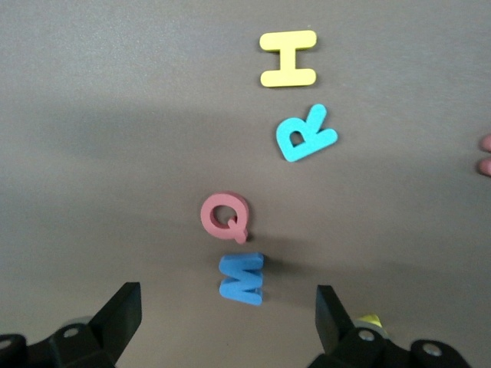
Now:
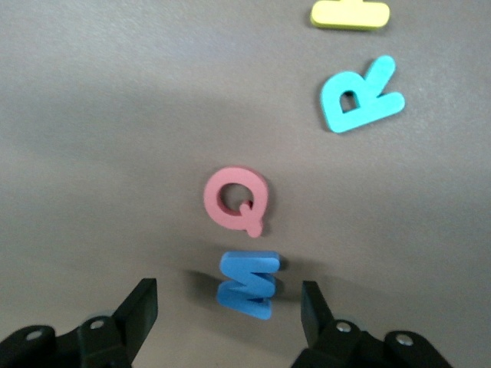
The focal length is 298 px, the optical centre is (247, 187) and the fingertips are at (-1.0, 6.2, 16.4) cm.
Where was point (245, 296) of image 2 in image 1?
[240, 288]
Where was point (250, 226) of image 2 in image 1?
[237, 236]
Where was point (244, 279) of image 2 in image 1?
[238, 275]
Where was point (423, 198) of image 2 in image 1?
[363, 204]
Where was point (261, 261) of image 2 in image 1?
[249, 261]
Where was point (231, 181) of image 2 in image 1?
[219, 204]
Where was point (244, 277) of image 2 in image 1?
[238, 274]
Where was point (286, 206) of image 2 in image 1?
[263, 217]
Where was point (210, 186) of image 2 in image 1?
[204, 208]
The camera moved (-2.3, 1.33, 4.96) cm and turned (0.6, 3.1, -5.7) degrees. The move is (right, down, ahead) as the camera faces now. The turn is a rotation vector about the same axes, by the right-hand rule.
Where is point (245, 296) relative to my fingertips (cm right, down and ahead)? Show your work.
Same point in image 1: (240, 288)
Lens distortion: small
With the camera's turn undone = (240, 288) rotated by (-0.6, -3.1, 5.7) degrees = (214, 290)
Disparity in x = 214 - 245 = -31 px
Pixels from centre = 214 - 247 = -33 px
Depth = (focal length * move right - pixels from centre * move ahead) / disparity = (298 * (-2.3) - (-33) * 4.96) / (-31) = (-685.4 - (-163.68)) / (-31) = -521.72 / (-31) = 16.8 cm
Right of the camera = (x - centre x) * depth / focal length = (245 - 247) * 16.8 / 298 = -0.1 cm
Down from the camera = (y - centre y) * depth / focal length = (296 - 187) * 16.8 / 298 = 6.1 cm
Offset = (right, down, depth) - fingertips = (-0.1, 6.1, 16.8) - (-1.0, 6.2, 16.4) = (0.9, -0.1, 0.4) cm
Between the fingers? yes
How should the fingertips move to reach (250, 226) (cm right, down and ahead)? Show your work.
Same point in image 1: (237, 236)
Lens distortion: small
With the camera's turn undone = (237, 236) rotated by (-0.6, -3.1, 5.7) degrees = (216, 237)
Disparity in x = 216 - 250 = -34 px
Pixels from centre = 216 - 247 = -31 px
Depth = (focal length * move right - pixels from centre * move ahead) / disparity = (298 * (-2.3) - (-31) * 4.96) / (-34) = (-685.4 - (-153.76)) / (-34) = -531.64 / (-34) = 15.6 cm
Right of the camera = (x - centre x) * depth / focal length = (250 - 247) * 15.6 / 298 = 0.2 cm
Down from the camera = (y - centre y) * depth / focal length = (226 - 187) * 15.6 / 298 = 2.0 cm
Offset = (right, down, depth) - fingertips = (0.2, 2.0, 15.6) - (-1.0, 6.2, 16.4) = (1.2, -4.2, -0.8) cm
Between the fingers? no
